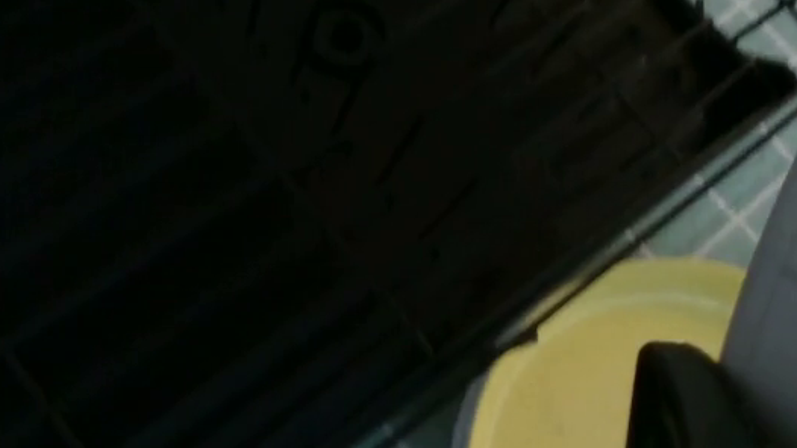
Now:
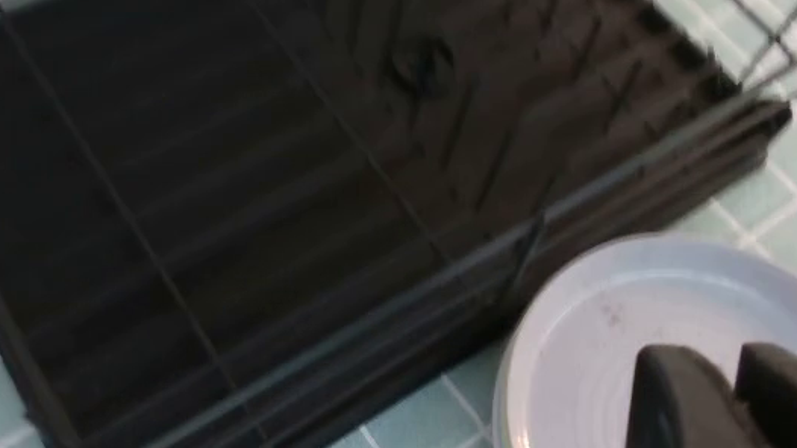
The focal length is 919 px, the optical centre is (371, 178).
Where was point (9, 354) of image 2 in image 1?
out of view
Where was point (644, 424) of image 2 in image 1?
on the gripper
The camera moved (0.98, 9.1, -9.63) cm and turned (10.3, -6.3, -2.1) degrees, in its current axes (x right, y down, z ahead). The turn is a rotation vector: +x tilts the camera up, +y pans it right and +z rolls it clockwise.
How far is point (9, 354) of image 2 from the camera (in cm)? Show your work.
In image 1: out of view, so can't triangulate
Depth ~ 41.1 cm
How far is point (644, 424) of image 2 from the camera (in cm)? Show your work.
In image 1: it moves with the camera, so can't triangulate
Depth ~ 10.4 cm
